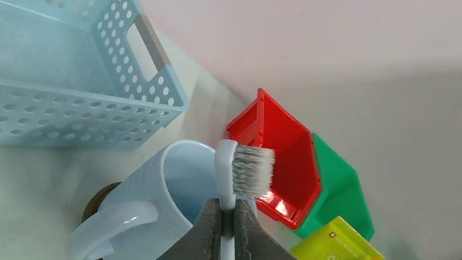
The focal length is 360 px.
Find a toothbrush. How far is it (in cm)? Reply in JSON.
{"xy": [243, 161], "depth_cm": 13.3}
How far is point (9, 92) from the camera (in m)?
0.245
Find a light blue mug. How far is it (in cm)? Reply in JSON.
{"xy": [144, 218], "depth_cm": 22.3}
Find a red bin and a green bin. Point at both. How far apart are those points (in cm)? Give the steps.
Red bin: pixel (285, 205), depth ≈ 48.4 cm
Green bin: pixel (340, 202), depth ≈ 62.5 cm
Offset across the image ≈ 11.5 cm
Depth offset = 62.5 - 48.4 = 14.1 cm
Straight-line distance = √(offset across the image² + depth offset²) = √(11.5² + 14.1²) = 18.2 cm
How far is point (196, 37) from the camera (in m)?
0.624
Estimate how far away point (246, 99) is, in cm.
68.7
